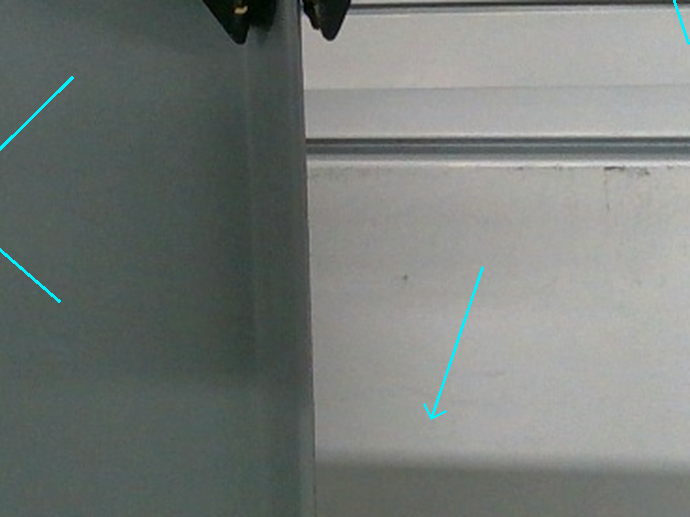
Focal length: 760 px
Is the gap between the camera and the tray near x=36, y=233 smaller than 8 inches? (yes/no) yes
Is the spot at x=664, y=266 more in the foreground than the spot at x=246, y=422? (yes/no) no
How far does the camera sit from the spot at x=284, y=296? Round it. 5 inches, roughly.
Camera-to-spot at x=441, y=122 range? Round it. 10 inches, roughly.
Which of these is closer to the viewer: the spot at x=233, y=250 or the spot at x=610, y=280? The spot at x=233, y=250 is closest.
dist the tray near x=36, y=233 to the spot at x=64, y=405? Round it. Roughly 1 inch.
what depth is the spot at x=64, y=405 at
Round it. It's roughly 5 inches from the lens.
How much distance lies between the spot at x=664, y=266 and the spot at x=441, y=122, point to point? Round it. Roughly 4 inches in a straight line.
